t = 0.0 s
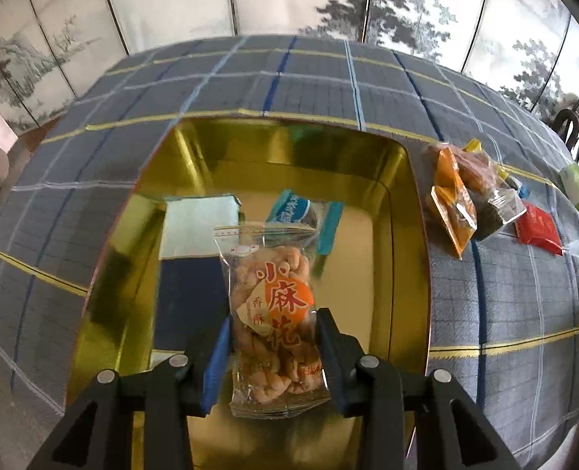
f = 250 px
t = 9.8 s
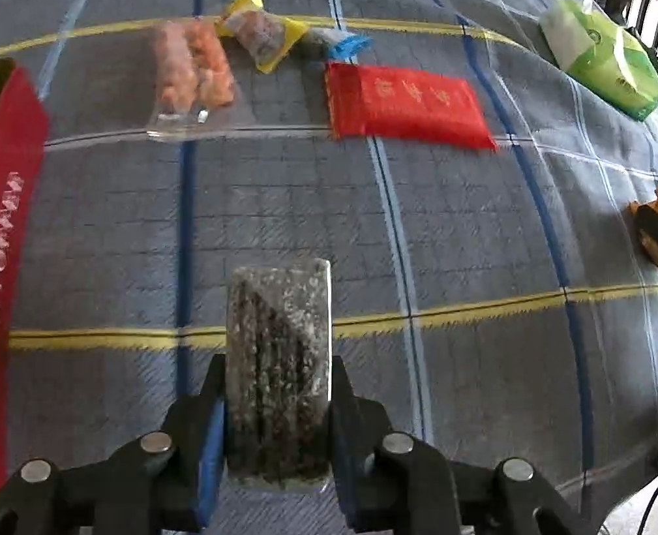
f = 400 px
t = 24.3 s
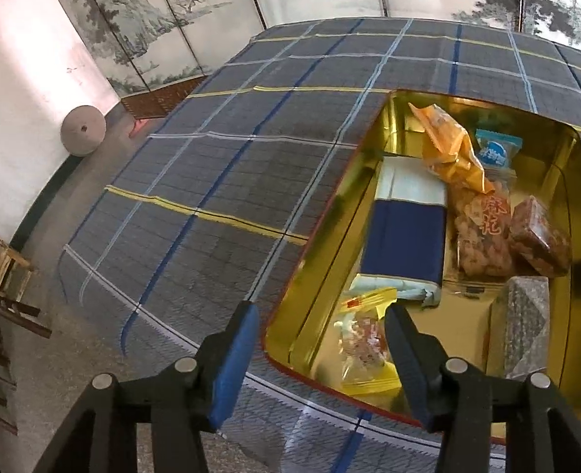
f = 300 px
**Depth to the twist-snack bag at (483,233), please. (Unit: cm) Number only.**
16.1

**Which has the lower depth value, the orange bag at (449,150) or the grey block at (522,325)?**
grey block

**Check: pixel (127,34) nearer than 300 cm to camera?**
yes

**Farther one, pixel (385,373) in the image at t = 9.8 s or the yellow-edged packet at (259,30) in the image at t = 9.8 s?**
yellow-edged packet at (259,30) in the image at t = 9.8 s

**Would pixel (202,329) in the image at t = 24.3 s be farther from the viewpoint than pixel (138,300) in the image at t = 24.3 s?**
no

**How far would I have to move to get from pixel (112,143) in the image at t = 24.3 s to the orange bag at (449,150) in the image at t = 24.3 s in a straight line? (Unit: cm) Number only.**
269.7

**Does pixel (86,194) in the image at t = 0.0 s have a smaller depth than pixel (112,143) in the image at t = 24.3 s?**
yes

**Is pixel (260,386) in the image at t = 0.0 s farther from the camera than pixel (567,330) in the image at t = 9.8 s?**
no

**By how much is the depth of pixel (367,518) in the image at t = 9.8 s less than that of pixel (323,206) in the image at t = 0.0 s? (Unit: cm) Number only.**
9.7

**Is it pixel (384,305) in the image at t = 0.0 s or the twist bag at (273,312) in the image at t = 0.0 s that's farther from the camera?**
pixel (384,305) in the image at t = 0.0 s

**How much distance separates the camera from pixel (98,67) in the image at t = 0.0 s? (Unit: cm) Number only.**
74.1

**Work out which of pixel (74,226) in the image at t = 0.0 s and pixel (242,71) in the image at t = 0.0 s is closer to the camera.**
pixel (74,226) in the image at t = 0.0 s

